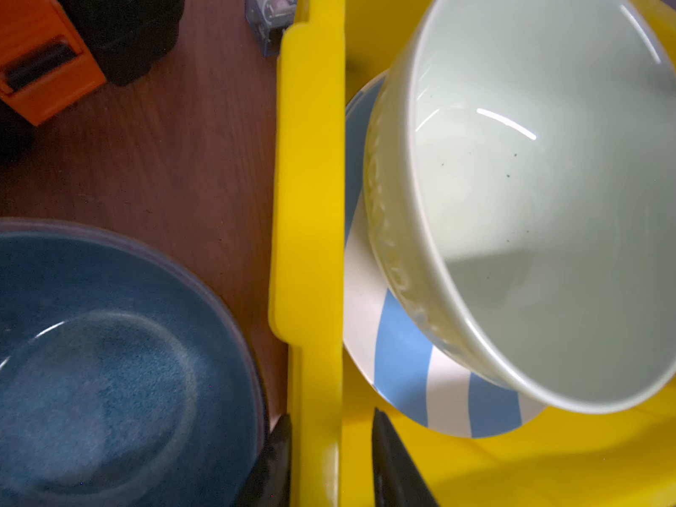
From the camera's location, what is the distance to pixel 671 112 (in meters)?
0.118

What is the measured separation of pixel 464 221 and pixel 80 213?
19.4 cm

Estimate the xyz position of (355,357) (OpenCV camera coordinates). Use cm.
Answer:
(0.8, 4.6, 13.3)

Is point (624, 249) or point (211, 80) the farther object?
point (211, 80)

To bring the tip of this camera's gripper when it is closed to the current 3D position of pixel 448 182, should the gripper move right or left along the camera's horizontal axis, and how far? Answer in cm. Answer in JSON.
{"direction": "right", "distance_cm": 5.6}

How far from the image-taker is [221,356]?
0.386 feet

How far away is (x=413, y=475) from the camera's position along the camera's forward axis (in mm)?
66

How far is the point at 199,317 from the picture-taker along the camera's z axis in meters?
0.114

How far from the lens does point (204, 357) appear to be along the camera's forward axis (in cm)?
13.8

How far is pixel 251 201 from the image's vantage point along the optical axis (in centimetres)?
17.3

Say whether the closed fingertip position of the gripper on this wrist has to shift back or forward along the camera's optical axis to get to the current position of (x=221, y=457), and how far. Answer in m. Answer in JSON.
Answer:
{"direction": "forward", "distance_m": 0.024}

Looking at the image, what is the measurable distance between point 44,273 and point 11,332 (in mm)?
39

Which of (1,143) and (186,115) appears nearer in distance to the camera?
(1,143)

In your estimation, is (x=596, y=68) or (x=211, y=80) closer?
(x=596, y=68)

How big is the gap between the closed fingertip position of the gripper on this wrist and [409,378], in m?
0.064

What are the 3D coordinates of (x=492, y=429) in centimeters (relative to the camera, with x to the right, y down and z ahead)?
(8.4, 8.9, 15.2)

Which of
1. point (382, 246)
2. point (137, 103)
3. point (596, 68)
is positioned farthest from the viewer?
point (137, 103)

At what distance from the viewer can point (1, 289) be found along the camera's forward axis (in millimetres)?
104

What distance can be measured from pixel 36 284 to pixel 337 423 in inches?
4.98

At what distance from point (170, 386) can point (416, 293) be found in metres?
0.130

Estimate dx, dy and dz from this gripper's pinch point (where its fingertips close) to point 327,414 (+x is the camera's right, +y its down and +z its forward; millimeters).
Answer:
(-1, -12, -13)

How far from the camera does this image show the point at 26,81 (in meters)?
0.108

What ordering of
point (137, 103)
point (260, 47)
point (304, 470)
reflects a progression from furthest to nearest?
1. point (260, 47)
2. point (137, 103)
3. point (304, 470)

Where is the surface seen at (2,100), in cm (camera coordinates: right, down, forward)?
(-12.4, -5.3, 10.7)

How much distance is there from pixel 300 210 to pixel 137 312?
4.29 inches

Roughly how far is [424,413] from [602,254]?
0.111 metres

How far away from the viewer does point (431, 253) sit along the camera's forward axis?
0.078 meters
